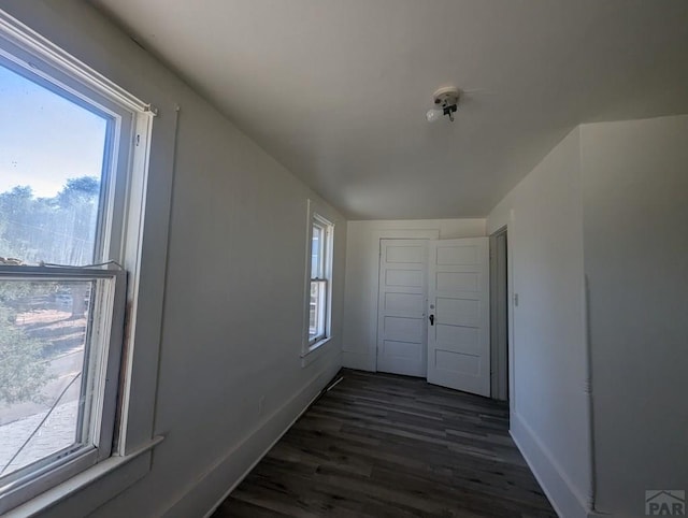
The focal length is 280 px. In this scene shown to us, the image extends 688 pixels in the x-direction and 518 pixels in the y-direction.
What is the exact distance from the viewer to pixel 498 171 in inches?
94.3

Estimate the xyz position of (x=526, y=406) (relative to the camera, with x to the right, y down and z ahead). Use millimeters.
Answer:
(1548, 1256, 2402)

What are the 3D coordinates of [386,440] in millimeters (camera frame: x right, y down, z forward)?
(380, 1622, 2531)

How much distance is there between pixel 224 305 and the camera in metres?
1.75

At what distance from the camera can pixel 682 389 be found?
1474mm

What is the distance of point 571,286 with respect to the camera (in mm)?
1746

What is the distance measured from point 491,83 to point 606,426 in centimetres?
190

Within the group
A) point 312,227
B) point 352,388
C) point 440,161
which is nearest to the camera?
point 440,161

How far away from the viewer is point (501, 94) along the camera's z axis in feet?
4.58

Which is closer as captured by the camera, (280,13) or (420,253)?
(280,13)

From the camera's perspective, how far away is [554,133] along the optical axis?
1765mm

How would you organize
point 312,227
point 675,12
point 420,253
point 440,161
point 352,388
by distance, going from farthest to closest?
point 420,253, point 352,388, point 312,227, point 440,161, point 675,12

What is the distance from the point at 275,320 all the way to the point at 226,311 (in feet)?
2.10

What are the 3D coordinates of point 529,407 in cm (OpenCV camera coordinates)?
(153, 123, 233)

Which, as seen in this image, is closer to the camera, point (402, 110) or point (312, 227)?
point (402, 110)

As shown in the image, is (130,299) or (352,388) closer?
(130,299)

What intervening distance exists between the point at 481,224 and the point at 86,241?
166 inches

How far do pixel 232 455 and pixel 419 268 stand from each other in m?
3.30

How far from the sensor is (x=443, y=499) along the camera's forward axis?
1.88 meters

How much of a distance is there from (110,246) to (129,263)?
0.09 m

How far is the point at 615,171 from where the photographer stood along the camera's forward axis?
1.61 m

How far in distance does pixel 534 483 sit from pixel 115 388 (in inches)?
107

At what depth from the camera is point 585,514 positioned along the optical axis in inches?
59.9
